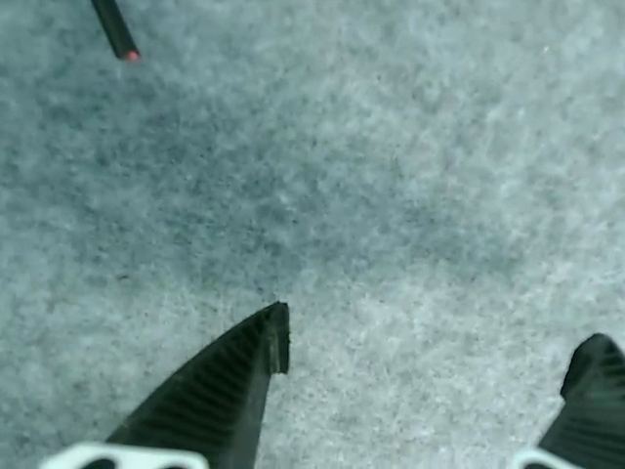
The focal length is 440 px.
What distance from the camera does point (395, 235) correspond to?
12.6 cm

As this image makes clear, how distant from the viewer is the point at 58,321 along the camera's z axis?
0.131 metres

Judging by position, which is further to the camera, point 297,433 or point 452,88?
point 297,433

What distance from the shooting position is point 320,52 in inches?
4.55

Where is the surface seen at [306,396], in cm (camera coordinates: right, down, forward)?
(-0.5, 5.0, 13.8)

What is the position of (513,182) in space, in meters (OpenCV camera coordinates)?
(0.054, -0.015, 0.125)

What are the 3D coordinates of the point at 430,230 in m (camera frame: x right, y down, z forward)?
(0.031, -0.002, 0.127)

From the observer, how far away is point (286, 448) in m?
0.142

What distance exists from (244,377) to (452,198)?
7.4 cm

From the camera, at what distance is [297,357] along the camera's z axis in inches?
5.32

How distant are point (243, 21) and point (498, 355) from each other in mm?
121

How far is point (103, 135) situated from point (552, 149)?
123 mm

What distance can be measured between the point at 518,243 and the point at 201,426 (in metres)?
0.098

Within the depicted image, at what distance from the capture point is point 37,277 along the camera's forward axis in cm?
12.8

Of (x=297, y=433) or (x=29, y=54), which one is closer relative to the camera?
(x=29, y=54)

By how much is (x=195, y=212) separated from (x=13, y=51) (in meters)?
0.062

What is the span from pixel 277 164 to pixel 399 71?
0.134ft

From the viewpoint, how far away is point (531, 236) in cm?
12.9

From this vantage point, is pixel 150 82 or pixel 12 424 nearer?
pixel 150 82

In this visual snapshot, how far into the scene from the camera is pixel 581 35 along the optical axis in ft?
0.387

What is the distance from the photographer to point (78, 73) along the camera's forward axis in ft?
0.380
